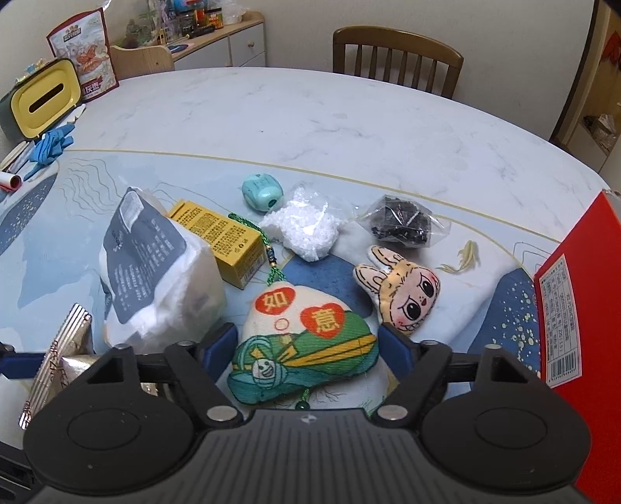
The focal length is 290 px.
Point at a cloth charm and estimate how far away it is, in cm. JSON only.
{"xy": [306, 344], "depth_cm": 12.2}
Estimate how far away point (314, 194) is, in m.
0.230
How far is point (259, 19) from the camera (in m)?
0.823
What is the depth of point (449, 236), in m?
0.228
